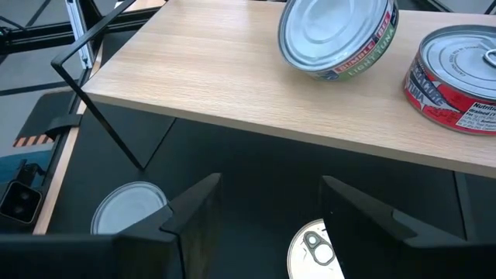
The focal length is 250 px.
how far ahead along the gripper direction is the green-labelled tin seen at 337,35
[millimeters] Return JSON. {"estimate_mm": 103}
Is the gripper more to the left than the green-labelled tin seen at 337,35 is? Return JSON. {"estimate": true}
